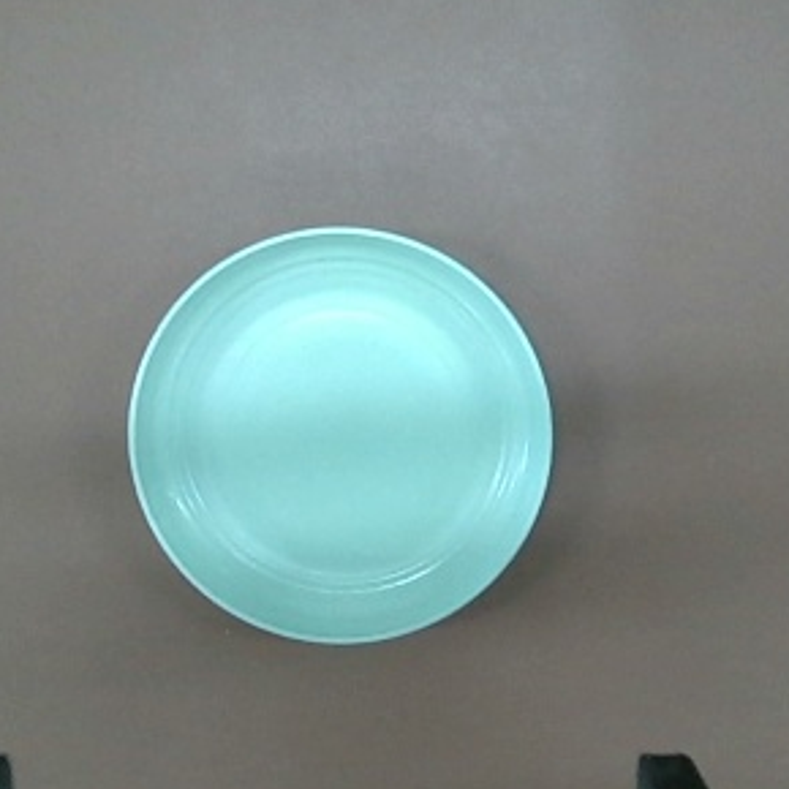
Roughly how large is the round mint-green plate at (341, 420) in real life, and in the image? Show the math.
Actual size ≈ 19.8 cm
Edges: (191, 287), (488, 583)
Apparent size = √((488 − 191)² + (583 − 287)²) = 419 px
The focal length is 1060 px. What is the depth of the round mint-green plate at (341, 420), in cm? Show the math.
Distance = focal length × actual size ÷ apparent size = 1060 × 19.8 ÷ 419 = 50.1 cm
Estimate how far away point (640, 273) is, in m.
0.509
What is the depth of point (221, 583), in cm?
50.9
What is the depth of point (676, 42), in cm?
49.5
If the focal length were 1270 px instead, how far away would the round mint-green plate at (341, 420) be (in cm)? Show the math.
Distance = focal length × actual size ÷ apparent size = 1270 × 19.8 ÷ 419 = 60.0 cm
